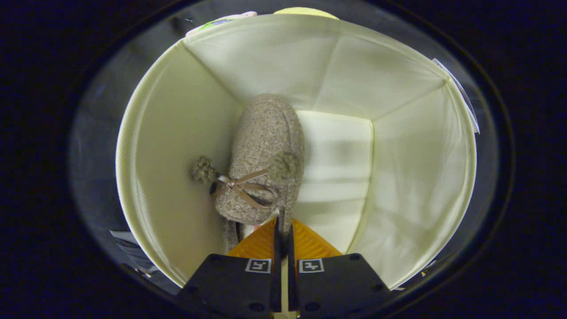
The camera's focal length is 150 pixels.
What distance separates the spot at <304, 70> from the camera, in cm?

9.5 cm.

I want to know how far the spot at <323, 92> is from the camera. Answer in cm.

13.1 cm.

the spot at <328, 149> further than 10 cm from cam
True or false?

True.

Looking at this photo, what's the depth of the storage box @ <168, 146>, in cm?

7.5 cm.

Please estimate how far the storage box @ <168, 146> lies from the spot at <303, 105>. Answer in cm.

15.5 cm.

Identify the one closer to the camera: the spot at <303, 105> or the spot at <333, 161>.

The spot at <303, 105>.

The spot at <333, 88> and the spot at <284, 64>: which of them is farther from the lens?

The spot at <333, 88>.

What's the distance between the spot at <323, 92> and the spot at <333, 88>, in cm?

1.4 cm.

